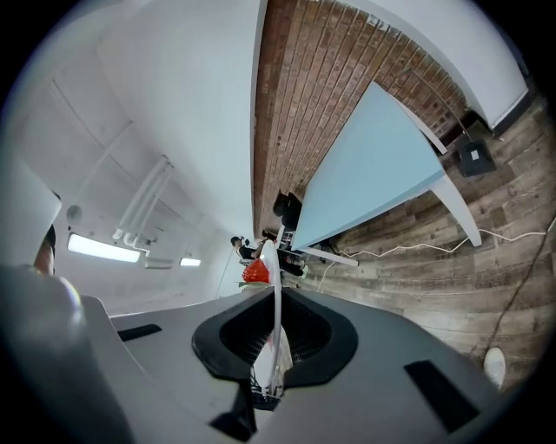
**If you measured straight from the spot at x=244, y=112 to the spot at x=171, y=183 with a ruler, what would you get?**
In the real scene, the spot at x=244, y=112 and the spot at x=171, y=183 are separated by 2.21 m, point to point.

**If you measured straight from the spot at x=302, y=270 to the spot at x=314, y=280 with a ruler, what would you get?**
In the real scene, the spot at x=302, y=270 and the spot at x=314, y=280 are separated by 0.51 m, point to point.

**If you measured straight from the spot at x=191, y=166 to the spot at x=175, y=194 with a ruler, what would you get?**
In the real scene, the spot at x=191, y=166 and the spot at x=175, y=194 are separated by 1.18 m, point to point.

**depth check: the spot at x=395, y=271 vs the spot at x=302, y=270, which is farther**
Between the spot at x=395, y=271 and the spot at x=302, y=270, the greater distance from the camera belongs to the spot at x=302, y=270.

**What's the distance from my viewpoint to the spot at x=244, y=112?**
The z-distance from the camera to the spot at x=244, y=112 is 0.75 m.

